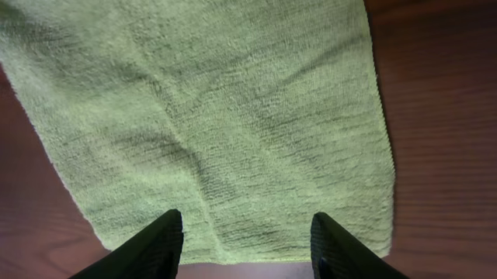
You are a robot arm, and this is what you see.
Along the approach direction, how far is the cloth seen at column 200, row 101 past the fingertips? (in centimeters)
11.4
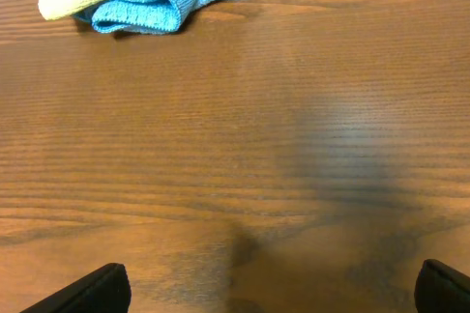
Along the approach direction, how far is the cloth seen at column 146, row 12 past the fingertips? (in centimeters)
21.2
